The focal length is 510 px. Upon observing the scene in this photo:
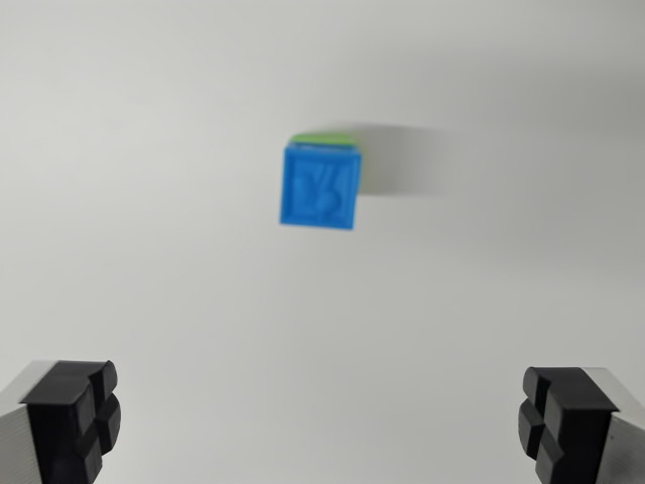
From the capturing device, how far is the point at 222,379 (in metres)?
0.512

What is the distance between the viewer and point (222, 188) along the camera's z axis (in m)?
0.457

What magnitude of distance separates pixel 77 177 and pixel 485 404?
446 millimetres

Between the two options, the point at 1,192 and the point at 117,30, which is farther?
the point at 1,192

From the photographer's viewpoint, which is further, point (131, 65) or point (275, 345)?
point (275, 345)

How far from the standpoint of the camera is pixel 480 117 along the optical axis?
1.443 feet

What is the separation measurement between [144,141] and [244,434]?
306 mm

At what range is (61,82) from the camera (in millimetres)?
433

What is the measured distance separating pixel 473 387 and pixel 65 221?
42.1cm

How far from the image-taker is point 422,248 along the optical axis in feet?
1.552

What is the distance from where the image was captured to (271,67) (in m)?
0.429

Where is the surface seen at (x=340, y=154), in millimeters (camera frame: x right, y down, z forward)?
(7, -61, 350)

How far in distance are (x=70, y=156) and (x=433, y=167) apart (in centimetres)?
32.0

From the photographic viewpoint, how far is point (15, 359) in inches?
19.93

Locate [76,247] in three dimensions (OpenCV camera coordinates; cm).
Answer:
(-23.5, 0.4, 47.4)

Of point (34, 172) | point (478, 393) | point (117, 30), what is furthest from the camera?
point (478, 393)

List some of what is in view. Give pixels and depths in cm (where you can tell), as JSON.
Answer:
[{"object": "white tabletop", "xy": [151, 283], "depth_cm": 48.3}, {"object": "green cube", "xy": [326, 138]}, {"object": "blue cube", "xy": [320, 188], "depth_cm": 35.9}]

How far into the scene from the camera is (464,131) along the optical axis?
0.443 m
